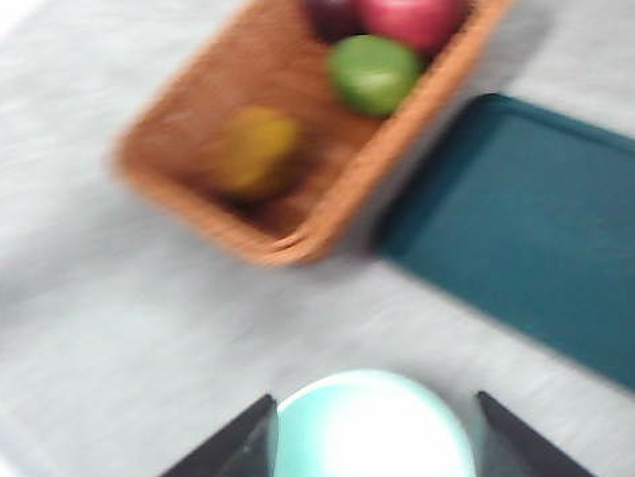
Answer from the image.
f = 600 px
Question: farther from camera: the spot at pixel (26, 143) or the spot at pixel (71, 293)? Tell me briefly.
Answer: It would be the spot at pixel (26, 143).

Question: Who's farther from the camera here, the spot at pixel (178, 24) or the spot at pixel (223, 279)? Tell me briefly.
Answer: Farther: the spot at pixel (178, 24)

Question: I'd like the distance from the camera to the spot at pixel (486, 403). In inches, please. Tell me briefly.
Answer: The depth is 4.4 inches.

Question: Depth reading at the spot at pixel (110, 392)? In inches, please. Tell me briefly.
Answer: About 16.8 inches from the camera.

